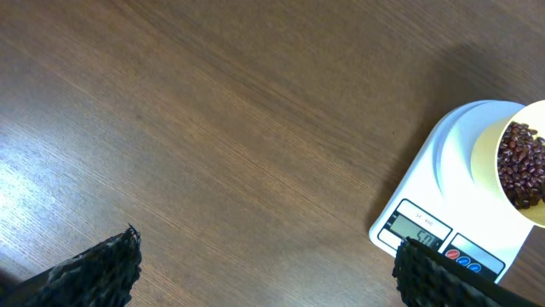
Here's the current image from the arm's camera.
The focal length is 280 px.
jaw tip to the scale @ 426,184 distance - 27.3 centimeters.
